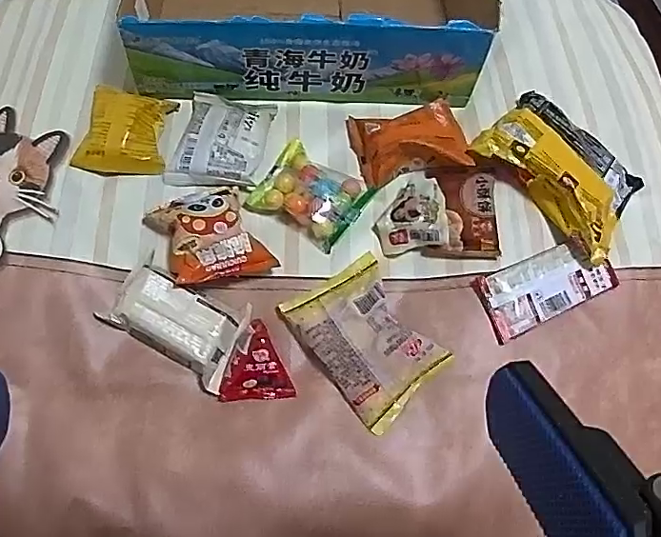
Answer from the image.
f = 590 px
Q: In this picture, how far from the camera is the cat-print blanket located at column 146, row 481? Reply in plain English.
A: The cat-print blanket located at column 146, row 481 is at a depth of 16.3 inches.
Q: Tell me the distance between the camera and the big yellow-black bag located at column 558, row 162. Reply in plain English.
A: The camera sees the big yellow-black bag located at column 558, row 162 at a depth of 19.7 inches.
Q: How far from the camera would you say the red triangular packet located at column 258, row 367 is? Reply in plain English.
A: Looking through the camera, the red triangular packet located at column 258, row 367 is about 17.5 inches away.
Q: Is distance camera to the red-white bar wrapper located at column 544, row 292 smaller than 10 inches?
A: no
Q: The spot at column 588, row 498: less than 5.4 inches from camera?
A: yes
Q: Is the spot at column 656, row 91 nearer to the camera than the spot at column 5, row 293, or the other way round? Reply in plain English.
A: Of the two, the spot at column 5, row 293 and the spot at column 656, row 91, the one nearest the camera is the spot at column 5, row 293.
